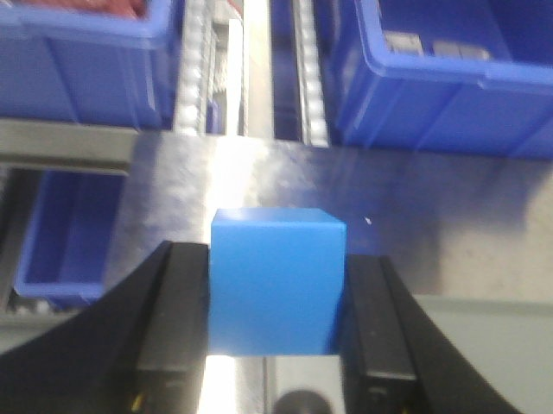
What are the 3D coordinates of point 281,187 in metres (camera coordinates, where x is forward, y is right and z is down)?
(0.468, 0.015, -0.002)

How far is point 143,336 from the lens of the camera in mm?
82

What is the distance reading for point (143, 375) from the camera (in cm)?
7.7

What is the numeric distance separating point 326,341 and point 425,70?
36.0 centimetres

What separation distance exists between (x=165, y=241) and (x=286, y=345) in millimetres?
42

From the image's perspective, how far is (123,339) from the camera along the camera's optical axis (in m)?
0.07

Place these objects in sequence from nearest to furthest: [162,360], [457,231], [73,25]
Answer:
[162,360] < [73,25] < [457,231]

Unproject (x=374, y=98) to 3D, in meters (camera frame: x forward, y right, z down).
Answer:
(0.455, 0.114, -0.096)

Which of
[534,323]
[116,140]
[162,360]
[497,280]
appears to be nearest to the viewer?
[162,360]

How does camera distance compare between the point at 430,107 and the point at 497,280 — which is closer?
the point at 497,280

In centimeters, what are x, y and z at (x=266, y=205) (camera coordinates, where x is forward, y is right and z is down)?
(45.1, -0.1, 1.8)

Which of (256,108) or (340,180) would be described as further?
(256,108)

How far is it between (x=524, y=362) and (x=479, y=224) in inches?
5.85

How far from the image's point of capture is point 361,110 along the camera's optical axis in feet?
1.56

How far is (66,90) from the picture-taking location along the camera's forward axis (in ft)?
1.47

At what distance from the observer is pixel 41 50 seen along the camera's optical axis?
0.40 metres

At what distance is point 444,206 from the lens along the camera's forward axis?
0.48 m

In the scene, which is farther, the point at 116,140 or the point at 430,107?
the point at 116,140

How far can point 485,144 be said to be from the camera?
535 millimetres

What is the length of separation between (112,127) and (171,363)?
18.07 inches

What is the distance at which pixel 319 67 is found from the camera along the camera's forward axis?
0.63 m

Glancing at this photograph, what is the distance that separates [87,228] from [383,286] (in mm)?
976

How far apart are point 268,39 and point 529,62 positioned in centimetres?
41.4
